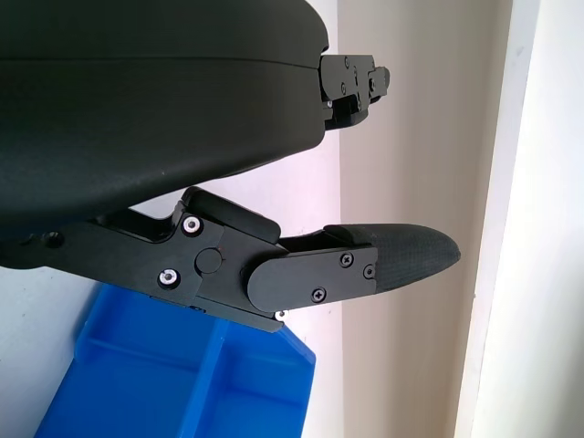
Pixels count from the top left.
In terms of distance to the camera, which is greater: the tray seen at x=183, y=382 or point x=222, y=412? point x=222, y=412
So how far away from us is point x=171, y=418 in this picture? 13.3 centimetres
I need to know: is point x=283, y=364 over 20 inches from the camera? nope
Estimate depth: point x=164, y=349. 14.7 centimetres
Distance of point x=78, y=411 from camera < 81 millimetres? nope
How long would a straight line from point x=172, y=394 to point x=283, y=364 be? 13.2 centimetres
